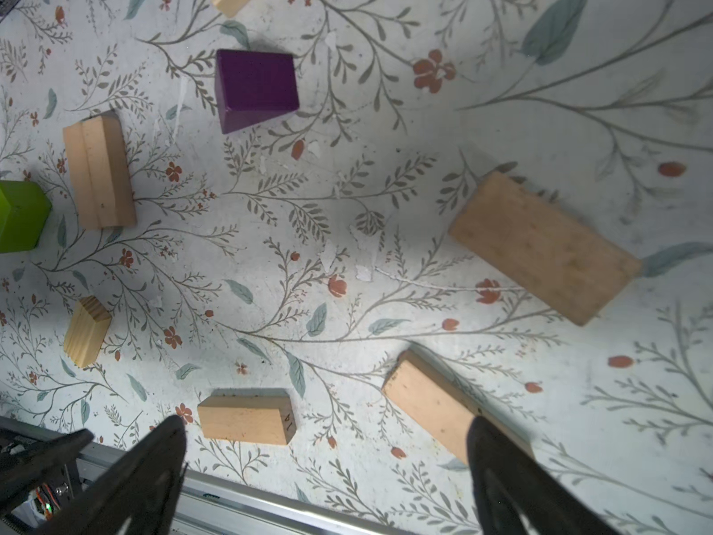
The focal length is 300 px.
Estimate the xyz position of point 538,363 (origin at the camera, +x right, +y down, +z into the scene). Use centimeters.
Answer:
(8.9, 4.4, 15.9)

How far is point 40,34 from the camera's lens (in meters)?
0.222

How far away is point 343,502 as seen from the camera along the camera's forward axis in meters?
0.210

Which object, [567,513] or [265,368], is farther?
[265,368]

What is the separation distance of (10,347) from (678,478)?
1.911 feet

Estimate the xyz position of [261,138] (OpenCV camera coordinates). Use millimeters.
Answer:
(-60, -75, 181)

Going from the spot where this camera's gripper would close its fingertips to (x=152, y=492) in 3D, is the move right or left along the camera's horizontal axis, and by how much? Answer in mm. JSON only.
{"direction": "left", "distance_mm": 39}

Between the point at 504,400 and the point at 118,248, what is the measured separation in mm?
298

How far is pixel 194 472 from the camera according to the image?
0.256 m

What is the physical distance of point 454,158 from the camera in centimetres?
15.3

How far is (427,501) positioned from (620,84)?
22.1 cm

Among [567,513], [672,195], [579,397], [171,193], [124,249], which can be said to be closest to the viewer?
[567,513]

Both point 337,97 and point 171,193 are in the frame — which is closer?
point 337,97

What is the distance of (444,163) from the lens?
0.155 metres

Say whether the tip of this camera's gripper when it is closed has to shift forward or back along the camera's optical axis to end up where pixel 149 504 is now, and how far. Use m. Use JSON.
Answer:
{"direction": "back", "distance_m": 0.025}

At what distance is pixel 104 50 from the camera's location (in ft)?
0.673

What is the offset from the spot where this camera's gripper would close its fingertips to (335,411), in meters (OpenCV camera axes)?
(-0.004, 0.040, 0.105)

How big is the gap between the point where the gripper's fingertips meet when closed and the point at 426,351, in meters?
0.094

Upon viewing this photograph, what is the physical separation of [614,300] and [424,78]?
0.423ft

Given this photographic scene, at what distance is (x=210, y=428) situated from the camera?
218 millimetres

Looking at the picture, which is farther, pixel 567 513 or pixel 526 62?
pixel 526 62

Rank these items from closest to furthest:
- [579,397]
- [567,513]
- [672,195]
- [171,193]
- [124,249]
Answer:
[567,513], [672,195], [579,397], [171,193], [124,249]

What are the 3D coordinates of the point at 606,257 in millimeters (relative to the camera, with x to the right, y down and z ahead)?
(89, -3, 119)

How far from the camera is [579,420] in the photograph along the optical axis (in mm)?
158

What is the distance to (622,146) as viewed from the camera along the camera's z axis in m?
0.135

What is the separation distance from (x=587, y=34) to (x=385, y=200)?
0.102 m

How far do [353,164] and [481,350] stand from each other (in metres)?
0.116
